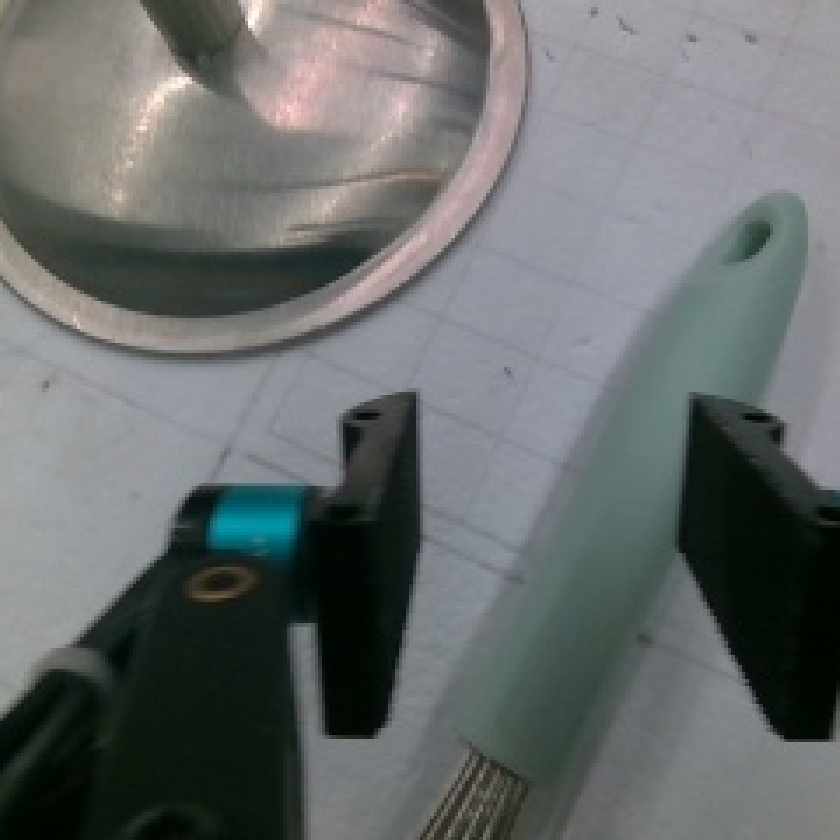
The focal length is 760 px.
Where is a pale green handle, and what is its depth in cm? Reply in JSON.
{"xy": [708, 351], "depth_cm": 15.1}
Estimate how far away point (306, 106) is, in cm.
18.2
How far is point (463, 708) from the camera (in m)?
0.145
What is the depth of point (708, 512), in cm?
9.5
